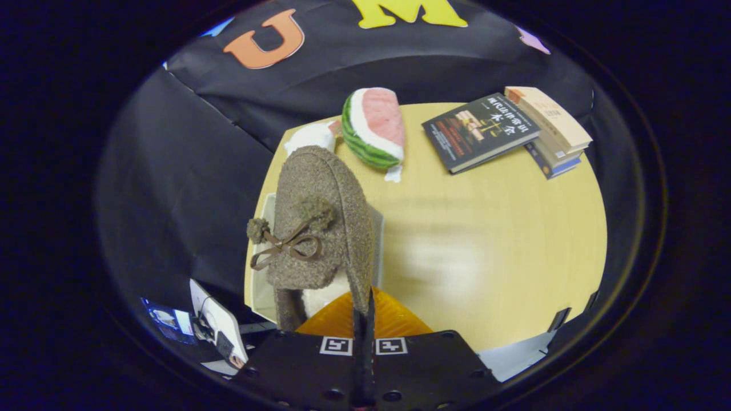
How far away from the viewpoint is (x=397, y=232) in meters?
0.386

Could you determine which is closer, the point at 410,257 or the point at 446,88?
the point at 410,257

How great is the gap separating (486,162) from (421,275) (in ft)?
1.133

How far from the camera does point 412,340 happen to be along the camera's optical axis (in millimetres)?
62

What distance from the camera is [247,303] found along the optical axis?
1.384 feet

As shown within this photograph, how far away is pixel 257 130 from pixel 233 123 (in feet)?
0.544

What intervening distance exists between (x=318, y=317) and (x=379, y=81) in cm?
72.1

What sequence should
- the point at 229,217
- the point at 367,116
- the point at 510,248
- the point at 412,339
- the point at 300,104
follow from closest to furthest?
the point at 412,339 < the point at 510,248 < the point at 367,116 < the point at 300,104 < the point at 229,217

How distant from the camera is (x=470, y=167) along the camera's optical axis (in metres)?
0.369

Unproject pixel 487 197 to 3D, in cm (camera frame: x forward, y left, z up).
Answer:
(35.0, -25.9, 2.9)

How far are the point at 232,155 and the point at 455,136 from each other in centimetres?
98.3

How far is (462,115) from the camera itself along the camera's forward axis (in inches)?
14.06

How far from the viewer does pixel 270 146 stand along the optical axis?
34.69 inches

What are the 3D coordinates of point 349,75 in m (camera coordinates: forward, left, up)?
(0.474, 0.076, 0.539)

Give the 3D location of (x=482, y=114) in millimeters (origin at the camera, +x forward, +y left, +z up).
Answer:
(324, -270, 263)

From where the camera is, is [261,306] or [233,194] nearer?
[261,306]

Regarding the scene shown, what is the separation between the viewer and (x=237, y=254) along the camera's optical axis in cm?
82.0

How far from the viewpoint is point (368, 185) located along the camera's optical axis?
451mm

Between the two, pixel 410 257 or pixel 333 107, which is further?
pixel 333 107

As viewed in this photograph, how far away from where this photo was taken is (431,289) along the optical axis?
0.317 metres

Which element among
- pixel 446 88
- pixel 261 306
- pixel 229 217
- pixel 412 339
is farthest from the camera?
pixel 229 217

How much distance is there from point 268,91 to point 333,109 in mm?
316

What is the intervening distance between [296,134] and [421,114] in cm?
38.2
